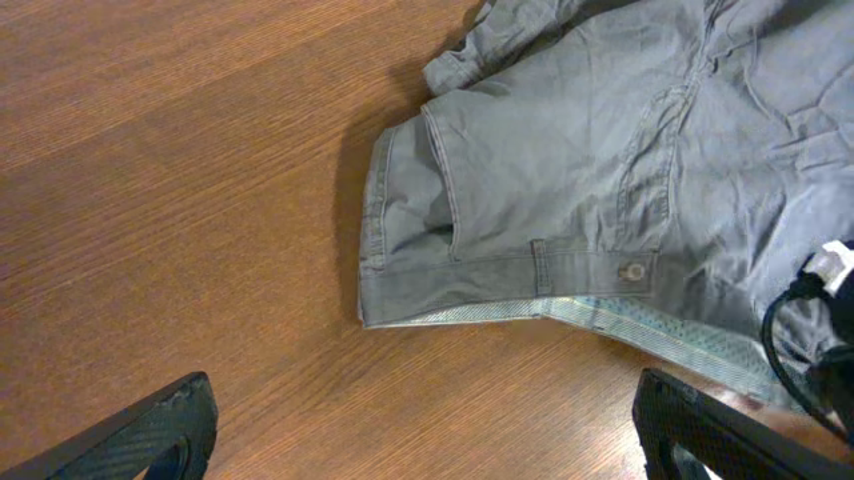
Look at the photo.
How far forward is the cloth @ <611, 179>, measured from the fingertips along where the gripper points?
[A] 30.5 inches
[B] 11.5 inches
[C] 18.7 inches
[B] 11.5 inches
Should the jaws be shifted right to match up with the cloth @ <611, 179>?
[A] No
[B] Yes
[B] Yes
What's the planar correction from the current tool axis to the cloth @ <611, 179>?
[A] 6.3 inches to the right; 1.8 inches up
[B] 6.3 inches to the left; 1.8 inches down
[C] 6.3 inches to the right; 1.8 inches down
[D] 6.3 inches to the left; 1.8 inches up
[C] 6.3 inches to the right; 1.8 inches down
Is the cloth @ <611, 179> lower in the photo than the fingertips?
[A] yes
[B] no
[B] no
